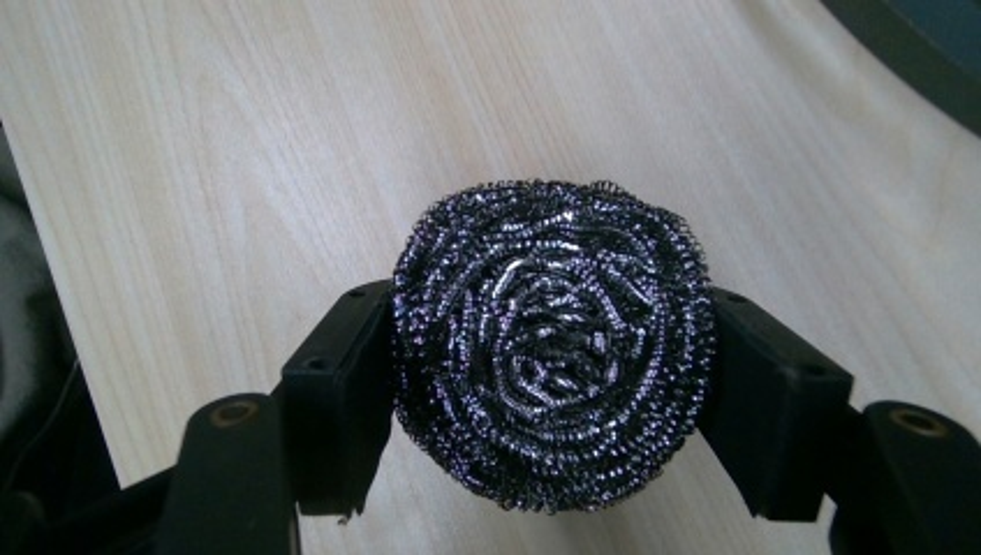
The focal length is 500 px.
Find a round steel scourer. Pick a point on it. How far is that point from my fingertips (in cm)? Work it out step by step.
Where the fingertips would meet: at (529, 306), depth ≈ 11.2 cm
Round steel scourer: at (554, 301), depth ≈ 6.8 cm
Forward = object depth − fingertip depth = 6.8 − 11.2 = -4.4 cm
Right of the fingertips ≈ 0.0 cm
Down from the fingertips ≈ -0.3 cm
Distance = √(forward² + right² + down²) = √((-4.4)² + 0.0² + (-0.3)²) = 4.4 cm
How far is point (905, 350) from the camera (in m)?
0.128
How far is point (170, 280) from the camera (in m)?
0.153
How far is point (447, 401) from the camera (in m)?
0.071
